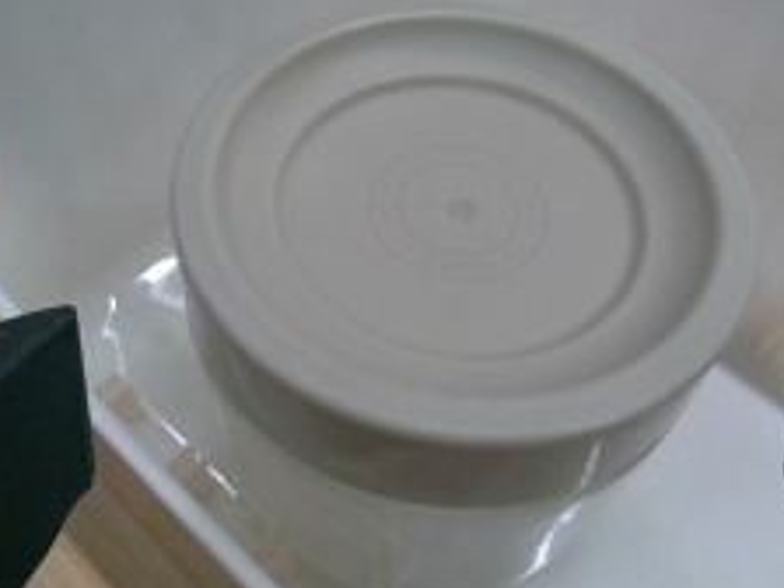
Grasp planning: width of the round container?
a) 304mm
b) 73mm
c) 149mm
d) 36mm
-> b
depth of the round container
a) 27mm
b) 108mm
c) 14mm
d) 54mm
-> b
